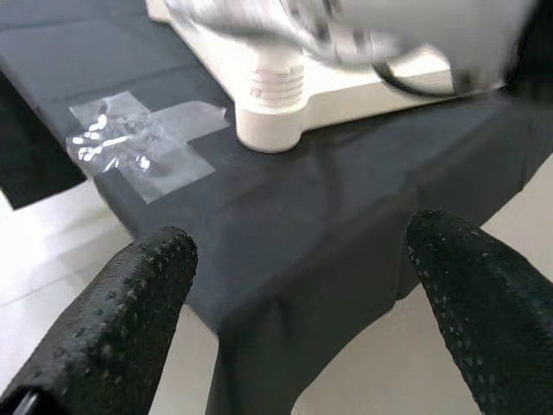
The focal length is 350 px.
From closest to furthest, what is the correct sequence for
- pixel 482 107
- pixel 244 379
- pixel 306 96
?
pixel 244 379 → pixel 306 96 → pixel 482 107

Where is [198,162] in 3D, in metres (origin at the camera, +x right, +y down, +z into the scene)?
(-0.057, -0.032, 0.249)

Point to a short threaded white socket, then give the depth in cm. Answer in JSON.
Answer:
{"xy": [269, 112], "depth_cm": 25.0}

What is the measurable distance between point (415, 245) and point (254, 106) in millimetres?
187

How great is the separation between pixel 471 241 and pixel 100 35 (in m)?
0.463

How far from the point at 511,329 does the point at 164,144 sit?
0.805 feet

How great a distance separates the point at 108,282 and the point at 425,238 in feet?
0.246

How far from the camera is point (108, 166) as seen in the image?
0.797 ft

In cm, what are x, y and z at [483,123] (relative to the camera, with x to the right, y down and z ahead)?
(18.9, -7.9, 32.2)

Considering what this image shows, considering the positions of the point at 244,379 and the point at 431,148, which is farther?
the point at 431,148

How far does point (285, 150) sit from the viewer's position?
0.875 ft

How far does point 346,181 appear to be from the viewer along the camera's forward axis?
247 mm

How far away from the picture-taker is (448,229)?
0.086 m

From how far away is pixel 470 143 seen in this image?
30.1 centimetres

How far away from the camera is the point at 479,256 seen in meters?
0.073

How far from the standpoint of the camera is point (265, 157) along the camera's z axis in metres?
0.259

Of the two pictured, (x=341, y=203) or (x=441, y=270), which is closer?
(x=441, y=270)

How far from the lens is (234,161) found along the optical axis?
0.833 feet
